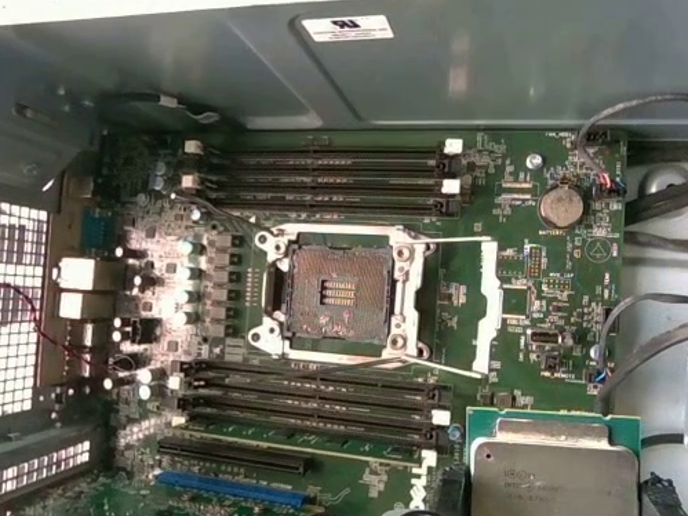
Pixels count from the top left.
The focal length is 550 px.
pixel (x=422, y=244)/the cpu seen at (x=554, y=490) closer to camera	cpu seen at (x=554, y=490)
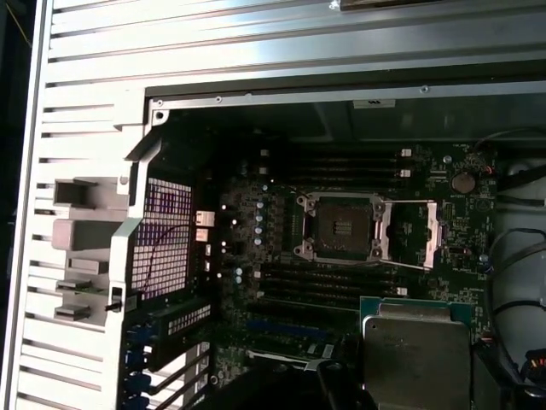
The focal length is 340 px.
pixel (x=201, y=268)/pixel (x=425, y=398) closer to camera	pixel (x=425, y=398)
